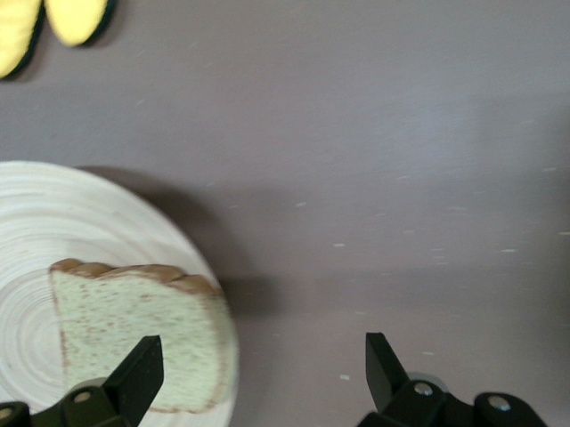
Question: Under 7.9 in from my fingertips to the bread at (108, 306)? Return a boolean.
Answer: true

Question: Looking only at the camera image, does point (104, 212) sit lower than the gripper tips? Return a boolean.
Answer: false

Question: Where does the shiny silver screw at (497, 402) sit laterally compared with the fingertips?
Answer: 6.8 cm to the right

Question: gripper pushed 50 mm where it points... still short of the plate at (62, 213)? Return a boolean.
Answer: true

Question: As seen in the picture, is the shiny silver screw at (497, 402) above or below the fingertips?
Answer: below

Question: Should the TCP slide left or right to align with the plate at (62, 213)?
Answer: left

